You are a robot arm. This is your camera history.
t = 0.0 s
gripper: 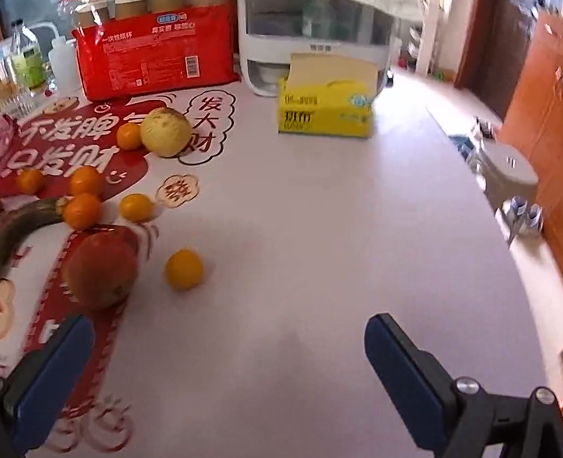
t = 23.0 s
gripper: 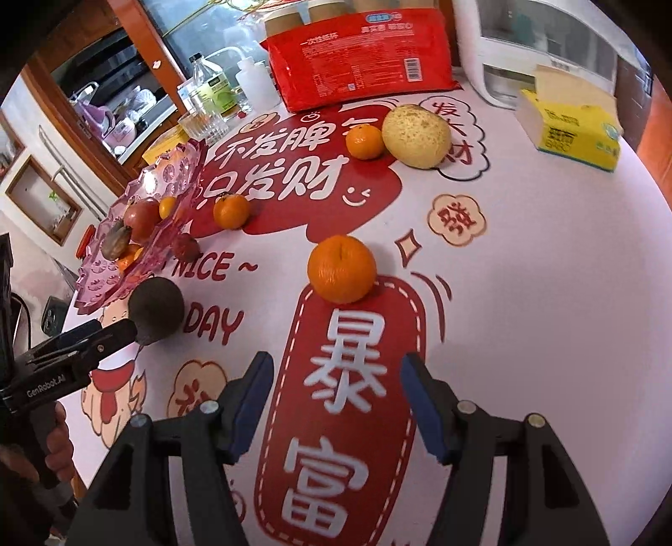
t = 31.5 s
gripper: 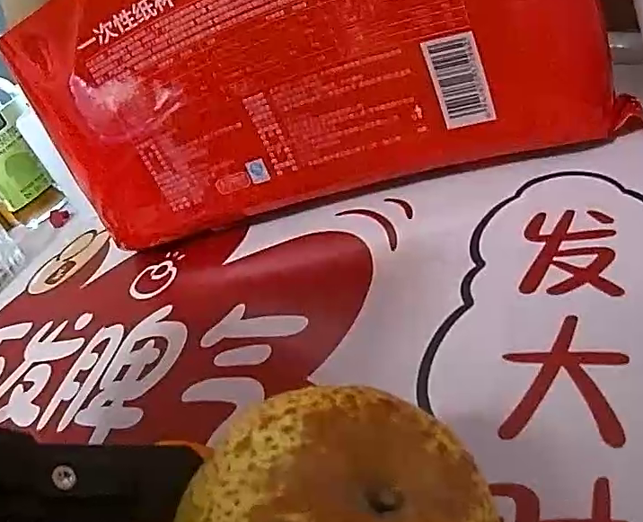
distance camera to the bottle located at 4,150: 44.2 centimetres
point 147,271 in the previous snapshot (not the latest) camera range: 21.0 centimetres
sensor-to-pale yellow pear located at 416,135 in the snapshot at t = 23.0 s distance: 18.4 centimetres
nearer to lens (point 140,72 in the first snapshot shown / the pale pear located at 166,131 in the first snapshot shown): the pale pear located at 166,131 in the first snapshot shown
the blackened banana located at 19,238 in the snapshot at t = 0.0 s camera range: 29.1 centimetres
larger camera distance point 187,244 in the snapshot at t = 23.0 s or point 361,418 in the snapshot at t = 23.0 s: point 187,244 in the snapshot at t = 23.0 s
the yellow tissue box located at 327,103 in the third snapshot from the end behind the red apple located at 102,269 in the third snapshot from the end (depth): 19.5 centimetres
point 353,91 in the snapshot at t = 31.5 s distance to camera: 23.1 centimetres
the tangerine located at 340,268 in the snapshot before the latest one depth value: 15.6 centimetres
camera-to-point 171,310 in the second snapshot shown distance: 18.5 centimetres
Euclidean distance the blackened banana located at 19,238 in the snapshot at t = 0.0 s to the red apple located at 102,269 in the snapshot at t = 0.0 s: 17.6 centimetres
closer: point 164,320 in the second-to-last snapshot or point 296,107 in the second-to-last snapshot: point 164,320 in the second-to-last snapshot
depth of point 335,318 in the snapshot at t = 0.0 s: 27.7 centimetres
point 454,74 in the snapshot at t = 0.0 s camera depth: 264.2 centimetres
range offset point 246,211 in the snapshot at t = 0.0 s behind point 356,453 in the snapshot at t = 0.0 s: 15.1 centimetres
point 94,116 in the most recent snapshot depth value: 25.4 centimetres
